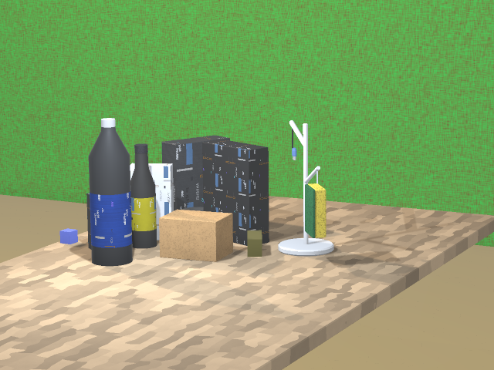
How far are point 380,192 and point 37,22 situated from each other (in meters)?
1.957

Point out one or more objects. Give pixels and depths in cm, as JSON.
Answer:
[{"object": "box", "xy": [238, 185], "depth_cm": 336.3}, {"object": "block", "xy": [255, 243], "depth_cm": 326.0}]

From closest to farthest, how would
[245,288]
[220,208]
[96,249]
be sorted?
1. [245,288]
2. [96,249]
3. [220,208]

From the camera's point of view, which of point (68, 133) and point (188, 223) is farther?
point (68, 133)

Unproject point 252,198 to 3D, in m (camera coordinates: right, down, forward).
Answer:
(0.011, 0.030, 3.347)

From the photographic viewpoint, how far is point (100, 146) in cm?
316.6

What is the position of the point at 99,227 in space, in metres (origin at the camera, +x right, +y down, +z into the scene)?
(-0.313, 0.089, 3.187)

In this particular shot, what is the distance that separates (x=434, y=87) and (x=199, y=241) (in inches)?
130.23

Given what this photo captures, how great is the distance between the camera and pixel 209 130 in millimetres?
6945

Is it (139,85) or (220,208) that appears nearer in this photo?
(220,208)

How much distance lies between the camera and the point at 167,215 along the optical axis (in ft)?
10.757

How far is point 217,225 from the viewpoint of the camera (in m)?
3.216

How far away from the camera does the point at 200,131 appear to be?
6.970 meters

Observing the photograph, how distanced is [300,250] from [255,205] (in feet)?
0.542

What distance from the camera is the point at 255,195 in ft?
10.996

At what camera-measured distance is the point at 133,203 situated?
131.53 inches

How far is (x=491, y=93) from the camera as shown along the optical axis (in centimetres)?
624.8

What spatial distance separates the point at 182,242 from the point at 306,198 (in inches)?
11.28
